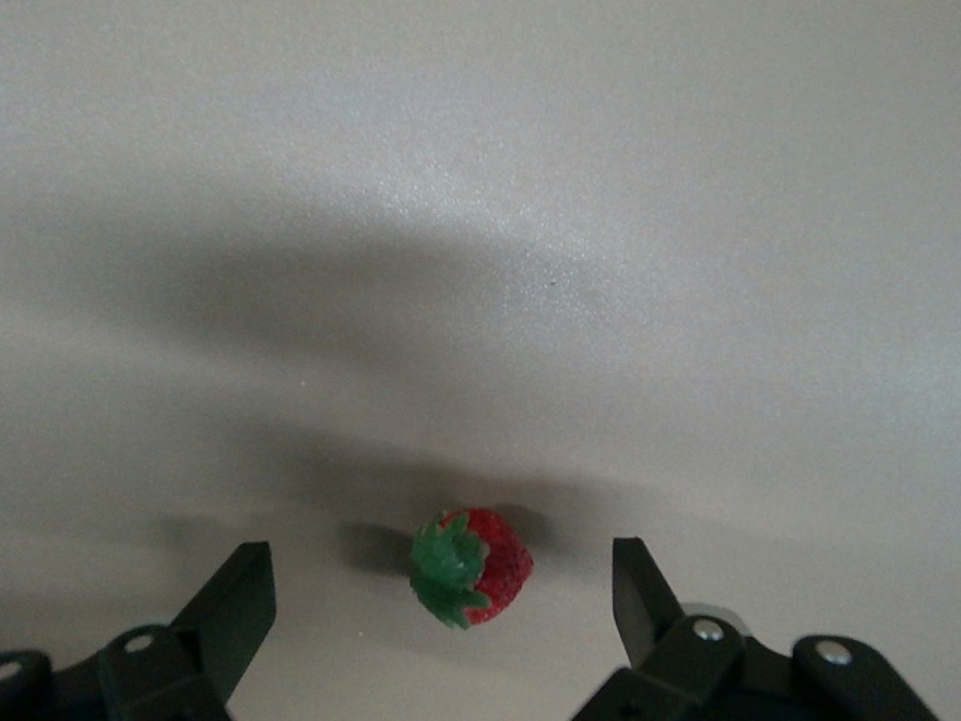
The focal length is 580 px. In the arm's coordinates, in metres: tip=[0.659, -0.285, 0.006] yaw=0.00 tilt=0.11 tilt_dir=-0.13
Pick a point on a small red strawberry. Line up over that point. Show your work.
Small red strawberry: pixel (472, 559)
Where the gripper would land: (446, 574)
Gap right in the picture ≈ 0.008 m
Gap up in the picture ≈ 0.005 m
Picture right, in the arm's axes = (cos(yaw), sin(yaw)) = (cos(0.00), sin(0.00)) = (1.000, 0.000)
Picture up, in the arm's axes = (-sin(yaw), cos(yaw)) = (0.000, 1.000)
Move = gap right × picture right + gap up × picture up = 0.008 × (1.000, 0.000) + 0.005 × (0.000, 1.000) = (0.008, 0.005) m
Goal = tip + move = (0.659, -0.285) + (0.008, 0.005) = (0.667, -0.280) m
Distance to move = √(0.008² + 0.005²) = 0.009 m
Lined up before moving (within 0.02 m)? 0.009 < 0.02, so yes
